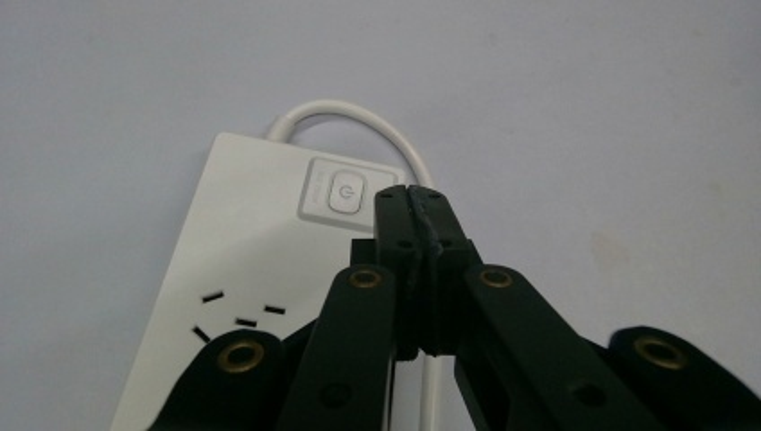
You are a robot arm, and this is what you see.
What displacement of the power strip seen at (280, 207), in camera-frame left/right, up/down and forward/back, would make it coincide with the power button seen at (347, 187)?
right by 0.03 m, up by 0.01 m, forward by 0.00 m
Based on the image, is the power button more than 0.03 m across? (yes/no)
no
